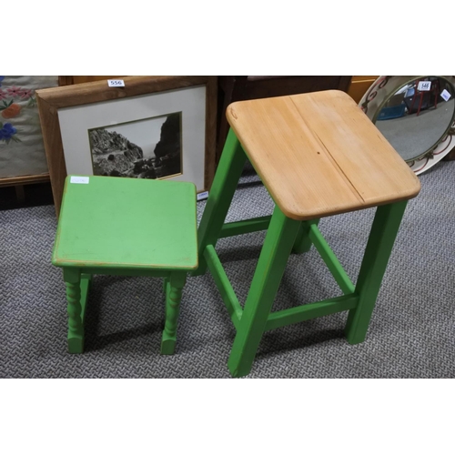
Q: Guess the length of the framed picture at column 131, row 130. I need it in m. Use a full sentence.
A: The longest side of the framed picture at column 131, row 130 is approximately 0.45 m.
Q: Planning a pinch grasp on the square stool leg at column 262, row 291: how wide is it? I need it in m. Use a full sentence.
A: From the image, the width of the square stool leg at column 262, row 291 is estimated at 0.06 m.
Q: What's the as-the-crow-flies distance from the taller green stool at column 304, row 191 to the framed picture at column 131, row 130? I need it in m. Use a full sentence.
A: Measured point to point, the taller green stool at column 304, row 191 and the framed picture at column 131, row 130 are 0.68 m apart.
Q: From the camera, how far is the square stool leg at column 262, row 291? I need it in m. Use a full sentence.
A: Seen from the camera, the square stool leg at column 262, row 291 lies at a depth of 1.99 m.
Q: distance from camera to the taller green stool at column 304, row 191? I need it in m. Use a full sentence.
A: The distance between the camera and the taller green stool at column 304, row 191 comes out to 1.85 m.
